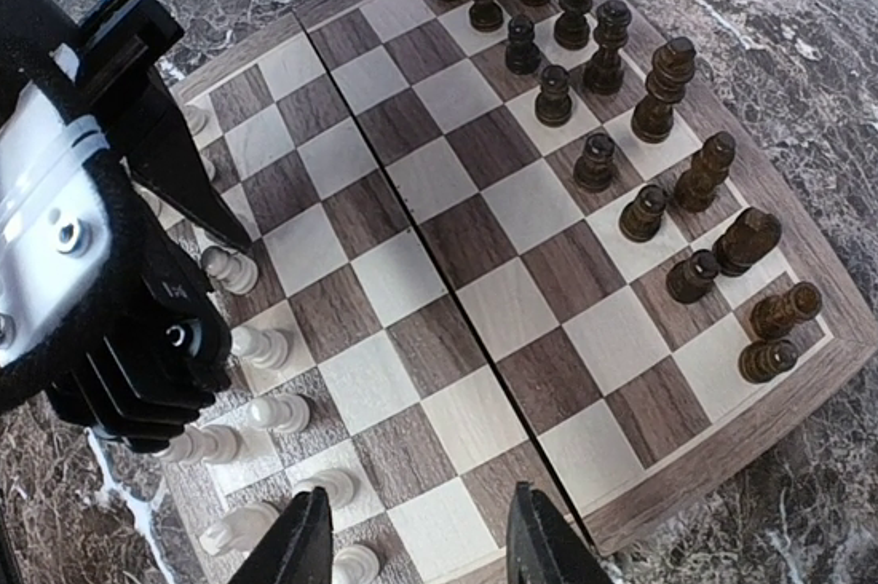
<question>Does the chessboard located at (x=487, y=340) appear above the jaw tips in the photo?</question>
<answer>Yes.</answer>
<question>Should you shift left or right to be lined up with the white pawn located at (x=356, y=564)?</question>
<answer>Left.</answer>
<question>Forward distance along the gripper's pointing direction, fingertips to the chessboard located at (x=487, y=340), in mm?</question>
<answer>98 mm.</answer>
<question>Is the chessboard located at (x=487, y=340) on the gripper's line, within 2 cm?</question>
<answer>No.</answer>
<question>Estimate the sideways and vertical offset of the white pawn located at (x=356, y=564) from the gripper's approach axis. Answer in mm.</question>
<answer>Left: 22 mm; down: 87 mm.</answer>
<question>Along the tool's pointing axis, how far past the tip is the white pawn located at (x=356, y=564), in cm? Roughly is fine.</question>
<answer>4 cm.</answer>
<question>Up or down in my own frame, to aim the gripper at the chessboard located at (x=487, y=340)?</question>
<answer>Down.</answer>
